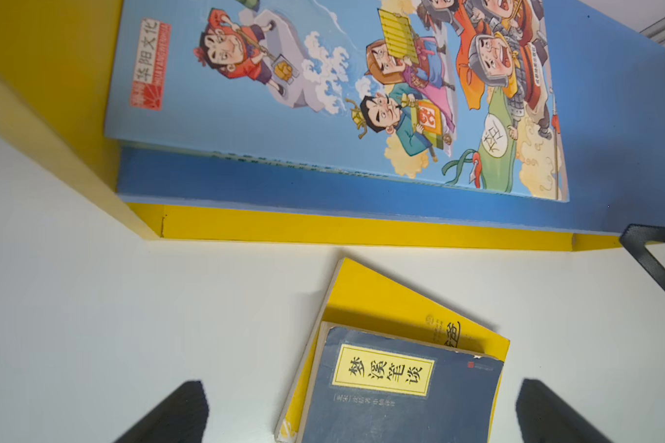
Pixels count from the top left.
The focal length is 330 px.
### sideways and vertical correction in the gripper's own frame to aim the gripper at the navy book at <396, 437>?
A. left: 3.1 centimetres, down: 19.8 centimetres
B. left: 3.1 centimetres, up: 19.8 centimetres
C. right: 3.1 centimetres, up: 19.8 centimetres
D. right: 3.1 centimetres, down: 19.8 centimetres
D

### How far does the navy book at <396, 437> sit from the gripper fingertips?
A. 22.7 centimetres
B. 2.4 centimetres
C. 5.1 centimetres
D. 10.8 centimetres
A

